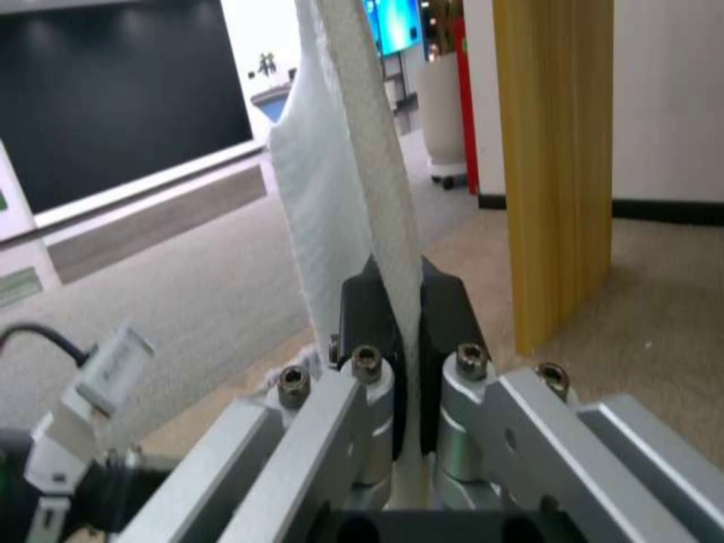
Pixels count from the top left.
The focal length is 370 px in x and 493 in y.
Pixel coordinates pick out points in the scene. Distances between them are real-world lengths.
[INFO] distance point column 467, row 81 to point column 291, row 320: 41.6 inches
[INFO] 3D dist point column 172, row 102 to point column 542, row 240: 207.9 inches
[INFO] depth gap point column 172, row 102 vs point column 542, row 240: 161.0 inches
